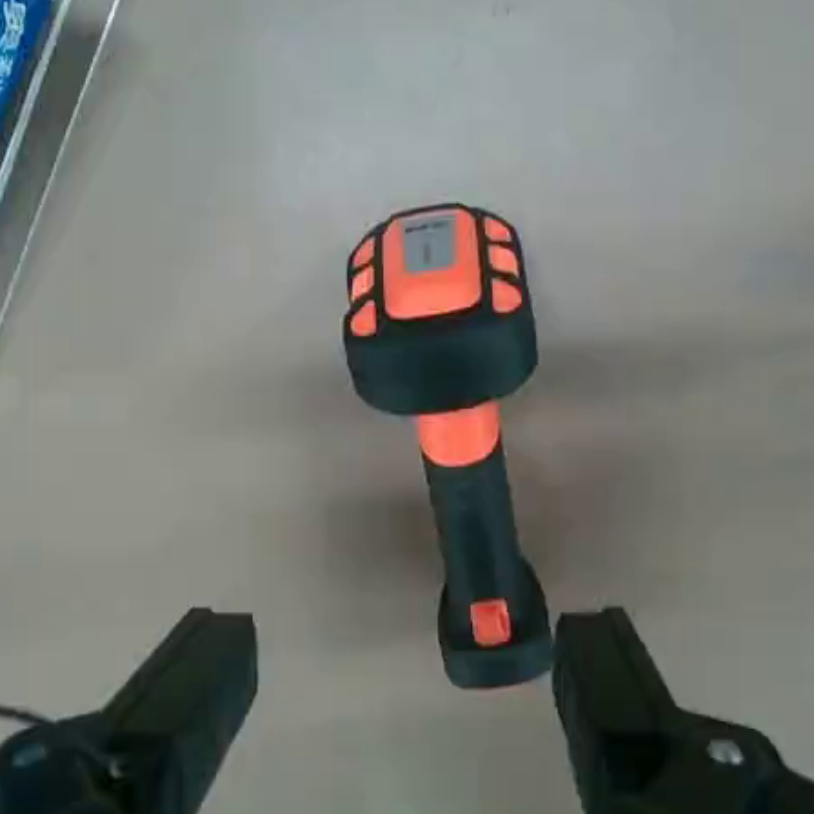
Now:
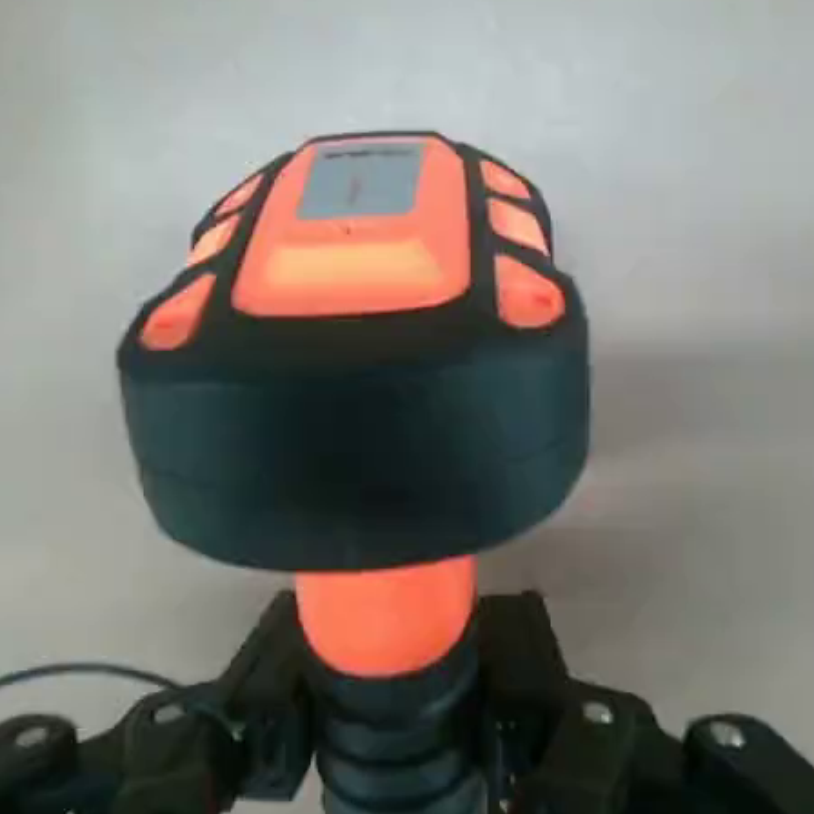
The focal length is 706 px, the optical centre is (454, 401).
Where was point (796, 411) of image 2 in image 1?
[707, 337]
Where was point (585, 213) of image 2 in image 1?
[578, 211]
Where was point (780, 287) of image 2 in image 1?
[698, 259]
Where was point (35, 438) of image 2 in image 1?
[226, 349]
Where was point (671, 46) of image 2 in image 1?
[633, 110]
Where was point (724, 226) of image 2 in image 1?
[663, 221]
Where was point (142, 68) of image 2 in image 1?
[307, 117]
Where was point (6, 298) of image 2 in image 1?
[213, 259]
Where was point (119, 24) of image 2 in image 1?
[294, 90]
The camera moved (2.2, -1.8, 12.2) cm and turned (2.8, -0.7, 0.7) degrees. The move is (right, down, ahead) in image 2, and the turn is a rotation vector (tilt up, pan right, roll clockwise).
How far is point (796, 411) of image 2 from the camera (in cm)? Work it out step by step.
In image 1: (707, 337)
Lens distortion: small
Without the rotation = (707, 337) rotated by (-2.8, 0.7, -0.7) degrees = (715, 368)
Shift in x = 715 − 796 = -81 px
Pixels from centre = 715 − 454 = 261 px
Depth = (focal length × move right − pixels from centre × move ahead) / shift = (706 × 2.2 − 261 × 12.2) / (-81) = (1553.2 − 3184.2) / (-81) = -1631 / (-81) = 20.1 cm
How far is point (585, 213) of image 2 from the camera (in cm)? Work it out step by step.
In image 1: (578, 211)
Lens distortion: small
Without the rotation = (578, 211) rotated by (-2.8, 0.7, -0.7) degrees = (583, 246)
Shift in y = 246 − 213 = 33 px
Pixels from centre = 246 − 401 = -155 px
Depth = (focal length × move down − pixels from centre × move ahead) / shift = (706 × (-1.8) − (-155) × 12.2) / 33 = (-1270.8 − (-1891)) / 33 = 620.2 / 33 = 18.8 cm
